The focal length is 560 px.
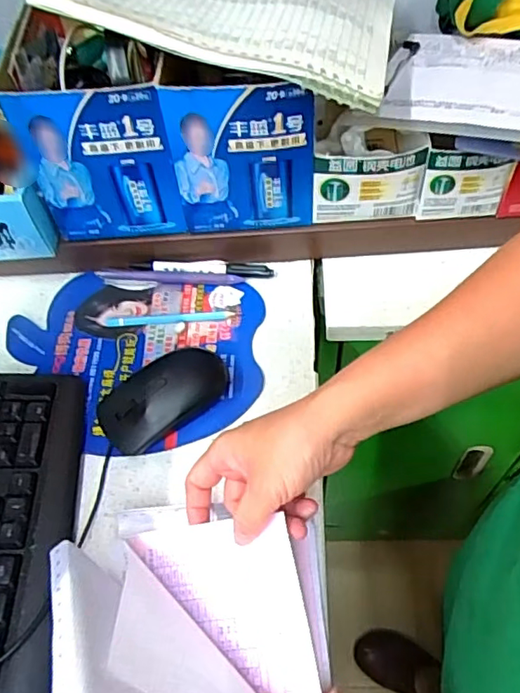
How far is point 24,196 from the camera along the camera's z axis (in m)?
0.486

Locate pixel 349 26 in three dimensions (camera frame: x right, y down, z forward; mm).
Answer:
(71, -252, 453)

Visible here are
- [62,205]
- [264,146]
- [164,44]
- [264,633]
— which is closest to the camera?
[264,633]

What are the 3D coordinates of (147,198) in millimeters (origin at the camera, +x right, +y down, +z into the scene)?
(-99, -131, 509)

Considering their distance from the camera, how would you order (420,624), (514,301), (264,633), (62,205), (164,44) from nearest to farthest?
(514,301) < (264,633) < (164,44) < (62,205) < (420,624)

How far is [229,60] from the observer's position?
0.414 metres

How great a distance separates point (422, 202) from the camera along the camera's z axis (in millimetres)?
517

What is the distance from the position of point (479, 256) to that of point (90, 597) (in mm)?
459

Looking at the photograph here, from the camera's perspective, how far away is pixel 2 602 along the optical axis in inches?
14.75

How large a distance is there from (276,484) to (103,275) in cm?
33.1

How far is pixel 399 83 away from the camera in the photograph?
1.664 ft

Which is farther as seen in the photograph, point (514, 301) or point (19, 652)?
point (19, 652)

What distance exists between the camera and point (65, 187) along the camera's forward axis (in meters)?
0.499

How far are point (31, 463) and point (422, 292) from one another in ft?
1.232

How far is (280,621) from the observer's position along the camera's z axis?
0.342 m

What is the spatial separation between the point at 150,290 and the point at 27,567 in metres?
0.274

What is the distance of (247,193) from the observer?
0.502 meters

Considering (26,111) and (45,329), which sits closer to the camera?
(26,111)

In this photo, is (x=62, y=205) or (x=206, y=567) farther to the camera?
(x=62, y=205)

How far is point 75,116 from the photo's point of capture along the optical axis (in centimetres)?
44.5

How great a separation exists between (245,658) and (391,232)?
0.393 meters

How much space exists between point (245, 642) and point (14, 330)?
0.353 m

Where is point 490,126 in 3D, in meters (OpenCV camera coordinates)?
(0.179, -0.171, 0.436)
